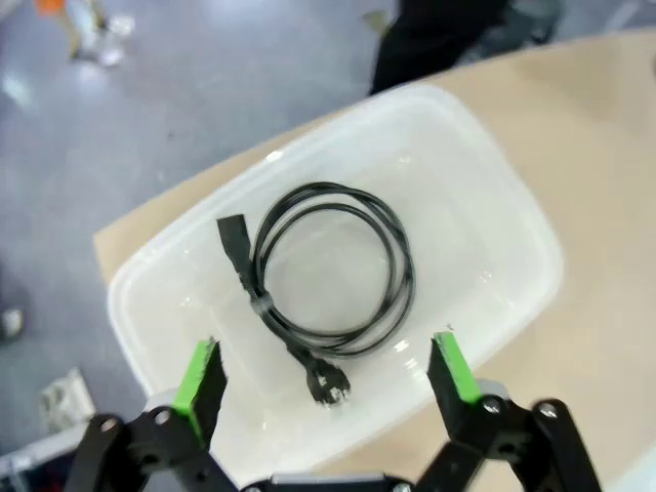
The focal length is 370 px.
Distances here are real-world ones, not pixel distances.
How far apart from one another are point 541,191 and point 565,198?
0.035 metres

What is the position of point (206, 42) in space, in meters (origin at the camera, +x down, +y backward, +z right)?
(-0.951, -1.439, -0.543)

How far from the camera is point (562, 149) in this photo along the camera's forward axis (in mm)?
382

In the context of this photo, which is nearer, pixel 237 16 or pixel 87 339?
pixel 87 339

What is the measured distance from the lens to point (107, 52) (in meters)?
1.478

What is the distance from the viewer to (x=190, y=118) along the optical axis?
54.56 inches

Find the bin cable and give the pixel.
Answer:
(339,277)

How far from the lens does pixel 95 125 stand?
1.416 metres

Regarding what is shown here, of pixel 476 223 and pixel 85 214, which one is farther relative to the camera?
pixel 85 214

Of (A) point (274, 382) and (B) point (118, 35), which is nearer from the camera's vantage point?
(A) point (274, 382)

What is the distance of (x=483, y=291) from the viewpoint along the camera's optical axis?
0.364 metres

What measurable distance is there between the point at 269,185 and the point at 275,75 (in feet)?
4.268

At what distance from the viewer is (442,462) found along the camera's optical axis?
2.85 inches

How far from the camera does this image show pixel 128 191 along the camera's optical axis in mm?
1357

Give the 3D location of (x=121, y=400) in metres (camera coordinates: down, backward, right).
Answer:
(0.585, -1.241, -0.814)

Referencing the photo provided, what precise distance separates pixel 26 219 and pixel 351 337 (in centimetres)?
181.8

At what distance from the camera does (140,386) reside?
4.089 ft

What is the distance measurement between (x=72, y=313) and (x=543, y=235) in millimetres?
1642
